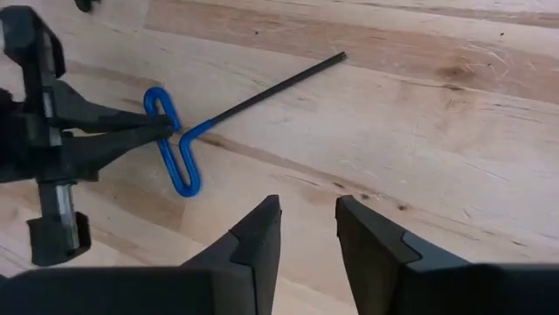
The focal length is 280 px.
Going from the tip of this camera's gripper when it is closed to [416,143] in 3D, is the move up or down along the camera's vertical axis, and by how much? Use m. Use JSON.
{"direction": "up", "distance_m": 0.029}

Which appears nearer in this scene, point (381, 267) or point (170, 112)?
point (381, 267)

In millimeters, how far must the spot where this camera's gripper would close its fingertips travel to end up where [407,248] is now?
48

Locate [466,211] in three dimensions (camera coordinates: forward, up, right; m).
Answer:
(0.195, -0.037, 0.126)

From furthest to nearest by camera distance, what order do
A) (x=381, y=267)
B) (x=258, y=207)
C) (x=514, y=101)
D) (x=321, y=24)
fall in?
1. (x=321, y=24)
2. (x=514, y=101)
3. (x=258, y=207)
4. (x=381, y=267)

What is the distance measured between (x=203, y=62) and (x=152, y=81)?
58 millimetres

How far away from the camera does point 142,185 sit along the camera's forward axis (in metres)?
0.278

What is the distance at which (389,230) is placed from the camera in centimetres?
7.4

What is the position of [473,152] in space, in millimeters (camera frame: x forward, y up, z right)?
(191, 3, 128)

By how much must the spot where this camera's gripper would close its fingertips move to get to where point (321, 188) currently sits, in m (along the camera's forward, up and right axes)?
(0.115, -0.006, 0.018)

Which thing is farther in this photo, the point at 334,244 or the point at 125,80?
the point at 125,80

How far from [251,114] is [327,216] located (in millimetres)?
104

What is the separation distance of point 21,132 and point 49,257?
0.282ft

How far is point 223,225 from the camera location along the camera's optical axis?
9.98 inches

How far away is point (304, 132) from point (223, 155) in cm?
7.6

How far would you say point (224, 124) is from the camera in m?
0.246

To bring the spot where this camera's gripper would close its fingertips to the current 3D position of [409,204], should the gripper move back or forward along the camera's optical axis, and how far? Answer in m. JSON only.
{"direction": "forward", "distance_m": 0.097}

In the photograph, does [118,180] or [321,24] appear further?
[118,180]

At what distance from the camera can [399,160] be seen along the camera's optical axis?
20.6 cm

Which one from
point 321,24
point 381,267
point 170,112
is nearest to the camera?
point 381,267

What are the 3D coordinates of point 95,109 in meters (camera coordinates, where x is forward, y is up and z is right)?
(0.215, 0.037, -0.145)

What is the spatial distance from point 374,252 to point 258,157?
175mm

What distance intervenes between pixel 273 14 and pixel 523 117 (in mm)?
192

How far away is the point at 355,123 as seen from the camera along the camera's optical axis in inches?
8.40

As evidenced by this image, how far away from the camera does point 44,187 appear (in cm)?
19.6

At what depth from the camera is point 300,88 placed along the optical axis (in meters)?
0.224

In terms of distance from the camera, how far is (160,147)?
26.4cm
